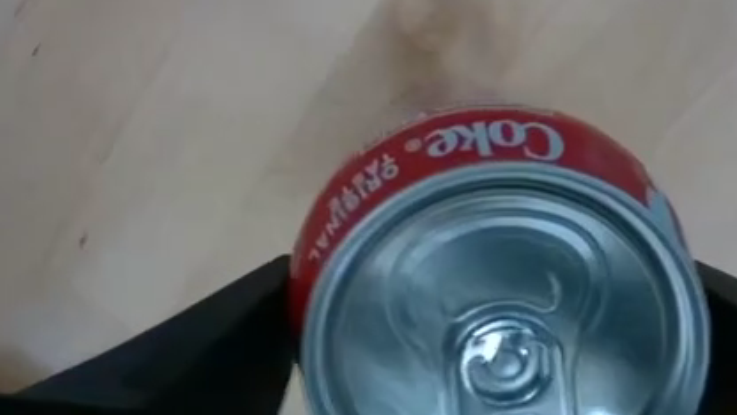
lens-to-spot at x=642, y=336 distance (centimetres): 7.8
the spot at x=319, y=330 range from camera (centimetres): 8.3
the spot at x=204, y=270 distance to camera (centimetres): 21.6
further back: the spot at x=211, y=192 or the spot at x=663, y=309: spot at x=211, y=192
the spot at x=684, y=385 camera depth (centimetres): 7.9
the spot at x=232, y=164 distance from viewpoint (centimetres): 20.4
